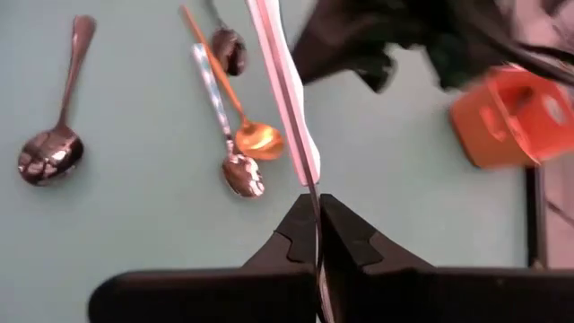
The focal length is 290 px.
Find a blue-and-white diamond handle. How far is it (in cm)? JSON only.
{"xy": [198, 49], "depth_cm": 30.9}
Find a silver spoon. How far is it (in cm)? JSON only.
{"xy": [52, 152], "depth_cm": 22.5}
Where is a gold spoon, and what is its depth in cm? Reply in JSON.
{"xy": [257, 137], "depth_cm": 29.3}
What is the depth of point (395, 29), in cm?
18.2
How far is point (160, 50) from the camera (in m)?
0.301
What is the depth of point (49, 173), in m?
0.217
